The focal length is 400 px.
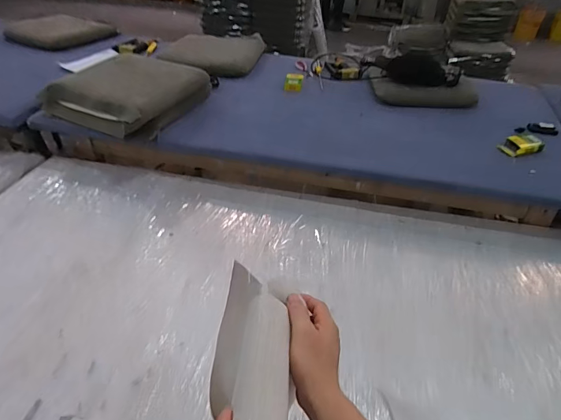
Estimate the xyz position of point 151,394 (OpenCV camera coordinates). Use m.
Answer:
(-0.270, 0.388, 0.866)

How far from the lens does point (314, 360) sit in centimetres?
46.0

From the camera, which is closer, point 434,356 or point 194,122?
point 434,356

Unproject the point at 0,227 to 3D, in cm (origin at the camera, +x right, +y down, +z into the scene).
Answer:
(-82.5, 5.2, 125.3)

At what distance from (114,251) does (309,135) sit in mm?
954

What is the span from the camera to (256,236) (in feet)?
4.037

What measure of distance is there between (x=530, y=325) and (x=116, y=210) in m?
1.235

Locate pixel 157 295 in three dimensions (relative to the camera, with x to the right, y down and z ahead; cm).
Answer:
(-31.9, 22.2, 107.4)

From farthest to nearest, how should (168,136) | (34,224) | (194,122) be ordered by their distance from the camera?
(194,122), (168,136), (34,224)

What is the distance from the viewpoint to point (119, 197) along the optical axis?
136.7cm

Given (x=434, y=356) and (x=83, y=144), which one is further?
(x=83, y=144)

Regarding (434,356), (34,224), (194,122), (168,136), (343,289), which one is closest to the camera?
(434,356)

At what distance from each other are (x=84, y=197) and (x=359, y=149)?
106.8 cm

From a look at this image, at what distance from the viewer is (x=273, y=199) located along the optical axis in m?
1.389

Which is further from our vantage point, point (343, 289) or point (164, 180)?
point (164, 180)

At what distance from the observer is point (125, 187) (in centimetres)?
142.0

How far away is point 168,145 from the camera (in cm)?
142.7

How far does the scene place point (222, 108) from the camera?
5.669ft

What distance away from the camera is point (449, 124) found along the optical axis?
5.125 feet

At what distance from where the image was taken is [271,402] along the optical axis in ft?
1.368

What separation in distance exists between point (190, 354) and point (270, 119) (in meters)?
1.128

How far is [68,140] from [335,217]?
1.061 metres

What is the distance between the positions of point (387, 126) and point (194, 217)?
35.23 inches
